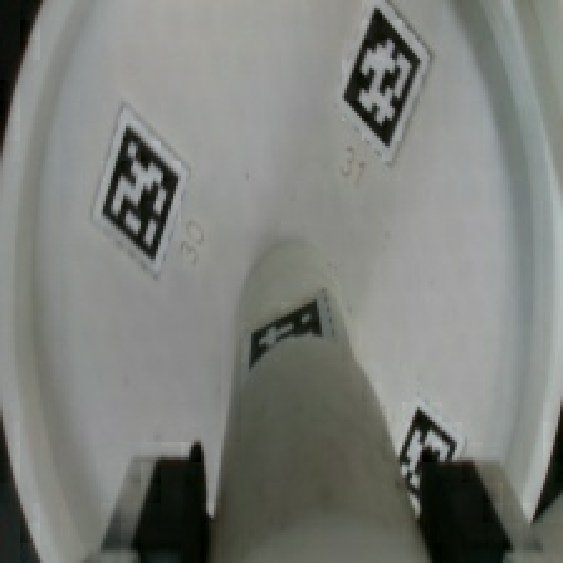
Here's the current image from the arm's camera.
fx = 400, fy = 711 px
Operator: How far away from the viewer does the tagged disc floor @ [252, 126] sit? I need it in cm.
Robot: I'd estimate 13.9 centimeters.
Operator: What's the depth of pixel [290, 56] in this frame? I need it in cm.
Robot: It's roughly 13.7 centimeters from the lens.
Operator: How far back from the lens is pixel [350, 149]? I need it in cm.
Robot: Estimated at 14.3 centimeters.
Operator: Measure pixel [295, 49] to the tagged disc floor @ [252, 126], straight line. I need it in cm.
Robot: That's roughly 2.1 centimeters.
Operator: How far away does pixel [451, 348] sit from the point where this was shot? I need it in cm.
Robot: It's roughly 15.6 centimeters from the lens.
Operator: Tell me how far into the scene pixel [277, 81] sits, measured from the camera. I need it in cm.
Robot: The depth is 13.8 centimeters.
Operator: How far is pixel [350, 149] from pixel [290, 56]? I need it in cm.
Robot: ~2.8 centimeters
